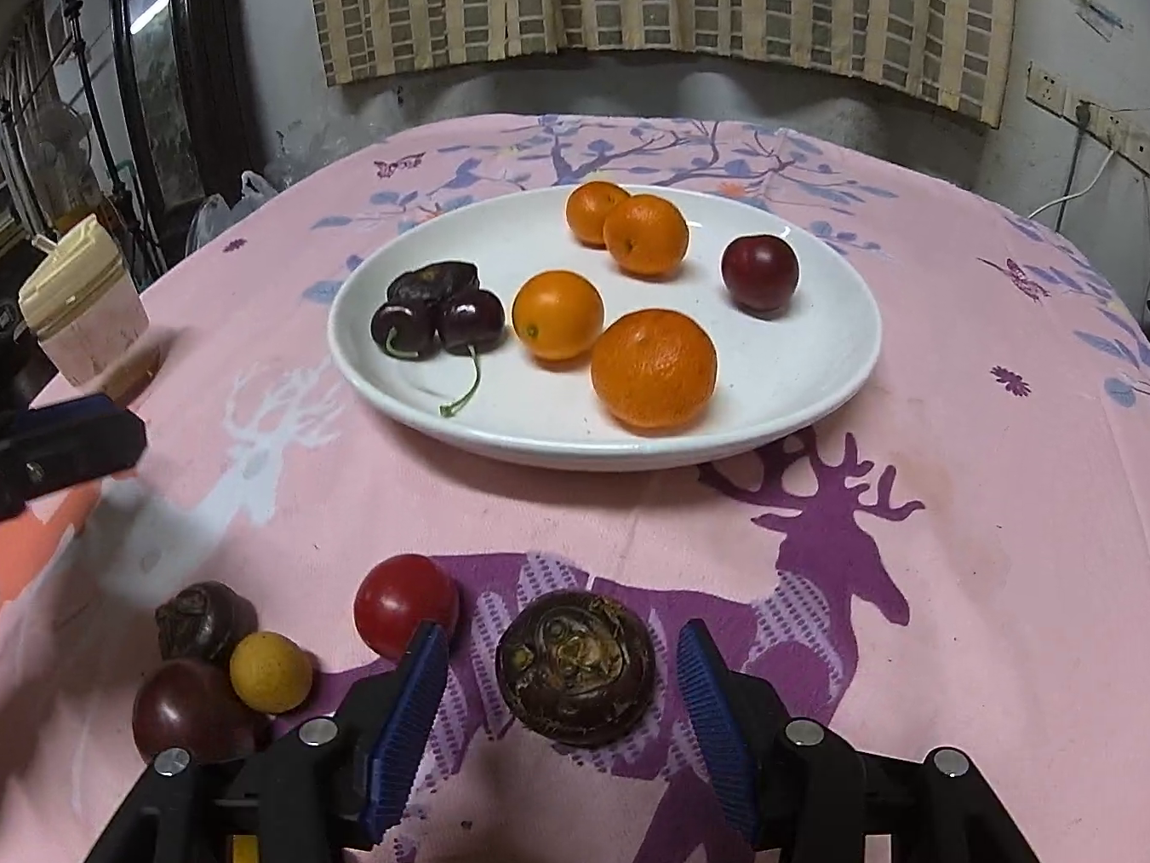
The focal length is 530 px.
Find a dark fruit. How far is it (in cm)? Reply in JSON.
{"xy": [576, 681], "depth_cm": 12.2}
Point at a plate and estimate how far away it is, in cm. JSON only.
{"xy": [842, 394], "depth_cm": 15.4}
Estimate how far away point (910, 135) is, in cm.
63.4
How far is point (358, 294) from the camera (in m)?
0.232
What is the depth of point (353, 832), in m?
0.063
